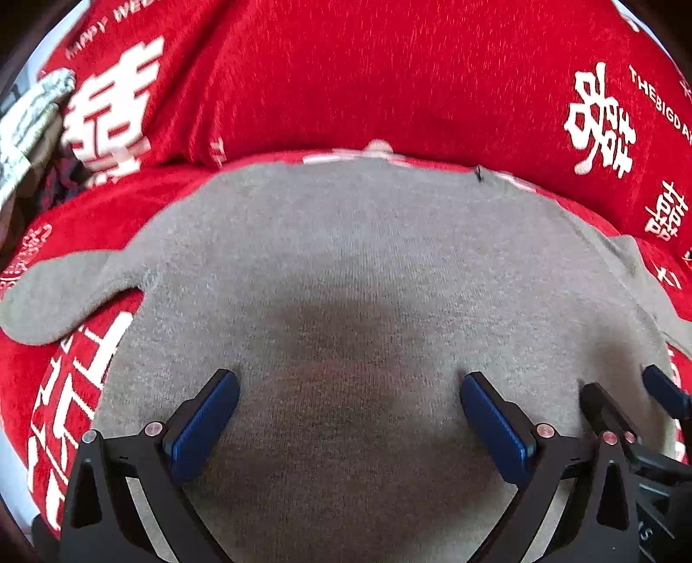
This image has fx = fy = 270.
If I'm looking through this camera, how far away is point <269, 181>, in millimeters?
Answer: Its depth is about 221 millimeters.
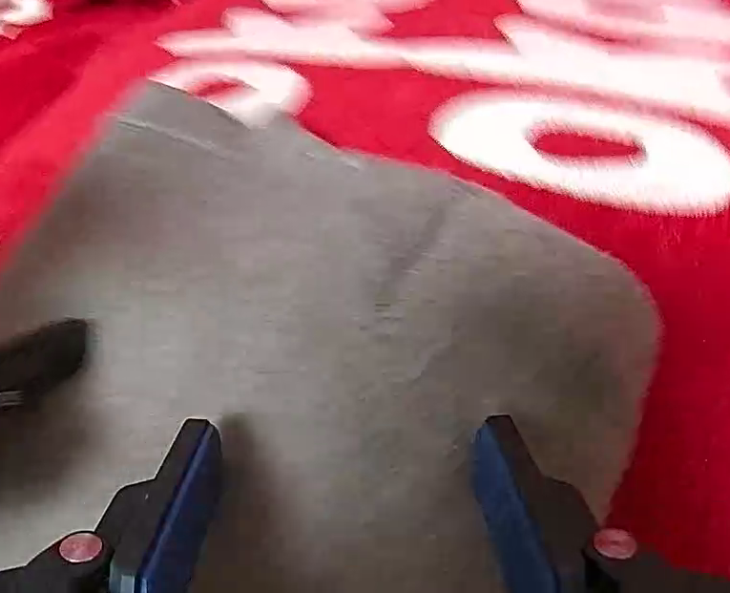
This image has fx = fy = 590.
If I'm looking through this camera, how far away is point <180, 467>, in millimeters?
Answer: Its depth is about 100 millimeters.
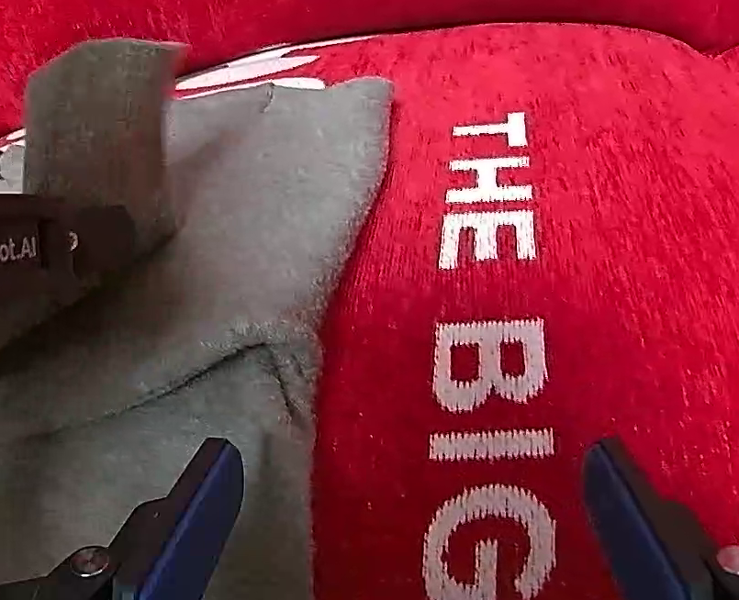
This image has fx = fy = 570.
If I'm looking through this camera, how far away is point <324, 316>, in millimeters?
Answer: Its depth is about 182 millimeters.
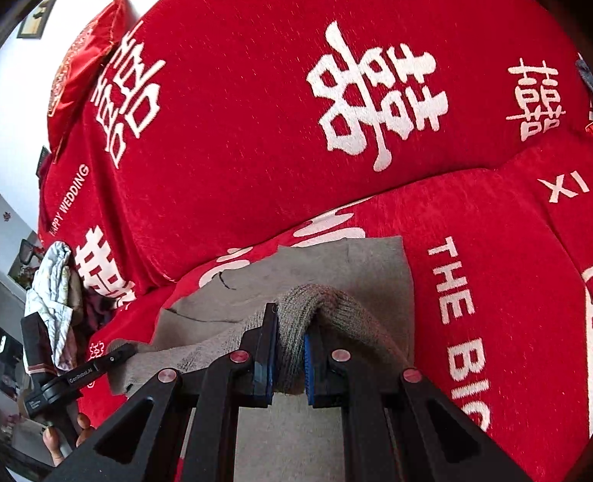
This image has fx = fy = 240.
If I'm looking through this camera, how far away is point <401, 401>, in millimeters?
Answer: Its depth is about 57 millimeters.
